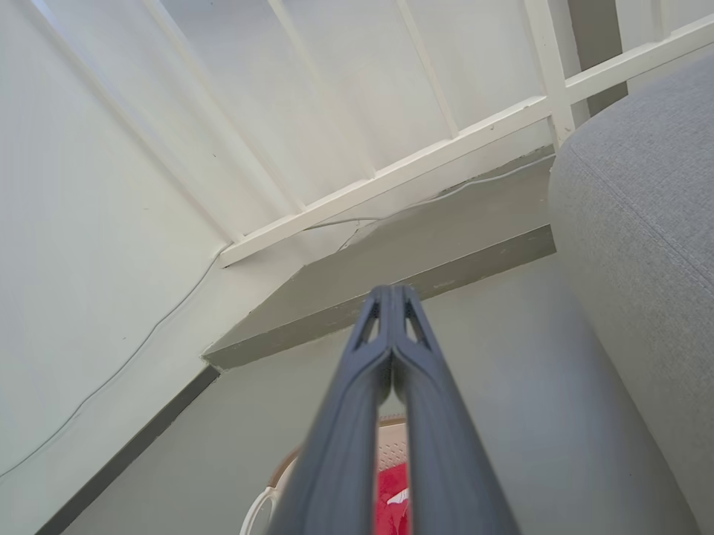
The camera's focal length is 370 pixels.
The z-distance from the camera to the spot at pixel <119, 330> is 33.4 inches.
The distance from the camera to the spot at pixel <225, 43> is 33.3 inches.
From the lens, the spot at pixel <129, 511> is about 30.6 inches away.
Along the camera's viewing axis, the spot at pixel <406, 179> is 30.2 inches out.
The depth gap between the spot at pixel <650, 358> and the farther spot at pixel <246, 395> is 24.2 inches.
